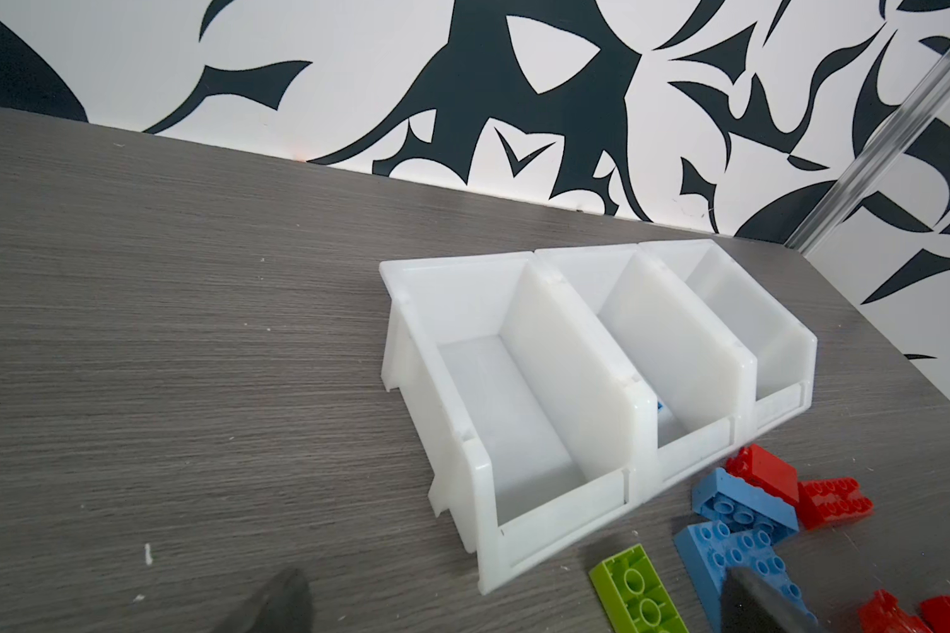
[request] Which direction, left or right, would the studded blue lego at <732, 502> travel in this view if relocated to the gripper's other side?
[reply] Left
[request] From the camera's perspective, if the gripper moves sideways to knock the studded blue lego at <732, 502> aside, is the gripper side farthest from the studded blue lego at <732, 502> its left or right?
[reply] Left
